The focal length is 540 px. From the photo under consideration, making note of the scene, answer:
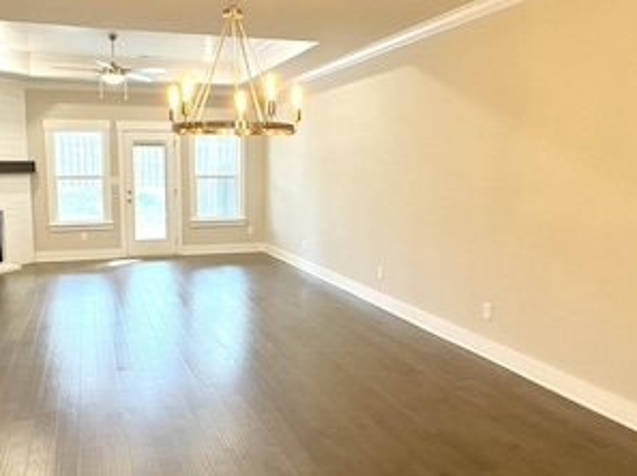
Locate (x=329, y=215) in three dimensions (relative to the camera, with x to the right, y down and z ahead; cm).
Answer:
(7, -28, 686)

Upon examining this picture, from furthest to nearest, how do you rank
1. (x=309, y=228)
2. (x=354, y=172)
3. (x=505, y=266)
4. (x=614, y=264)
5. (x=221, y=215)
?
1. (x=221, y=215)
2. (x=309, y=228)
3. (x=354, y=172)
4. (x=505, y=266)
5. (x=614, y=264)

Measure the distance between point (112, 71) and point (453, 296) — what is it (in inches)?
169

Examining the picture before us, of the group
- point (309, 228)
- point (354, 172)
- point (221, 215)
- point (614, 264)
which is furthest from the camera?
point (221, 215)

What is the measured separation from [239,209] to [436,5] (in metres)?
5.23

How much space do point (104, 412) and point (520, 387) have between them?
8.82ft

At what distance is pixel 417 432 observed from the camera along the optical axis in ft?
10.2

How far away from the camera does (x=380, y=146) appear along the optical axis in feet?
18.6

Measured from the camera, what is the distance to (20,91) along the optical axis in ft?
23.8

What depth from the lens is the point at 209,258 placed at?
27.1ft

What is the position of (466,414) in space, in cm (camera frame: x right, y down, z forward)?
(84, 105, 336)

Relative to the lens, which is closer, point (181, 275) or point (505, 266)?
point (505, 266)

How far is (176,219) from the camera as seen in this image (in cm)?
843

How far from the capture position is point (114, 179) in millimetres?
8021

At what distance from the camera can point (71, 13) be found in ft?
13.4

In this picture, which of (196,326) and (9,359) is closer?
(9,359)

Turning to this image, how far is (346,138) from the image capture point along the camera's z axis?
6340 millimetres

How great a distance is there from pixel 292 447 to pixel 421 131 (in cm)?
316

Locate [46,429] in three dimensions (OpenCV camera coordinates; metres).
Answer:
(-1.53, 1.07, 2.86)

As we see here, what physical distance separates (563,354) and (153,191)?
20.9 ft

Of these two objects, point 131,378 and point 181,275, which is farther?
point 181,275

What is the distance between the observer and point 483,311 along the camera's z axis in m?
4.41

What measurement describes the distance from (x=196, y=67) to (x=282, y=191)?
7.14 feet
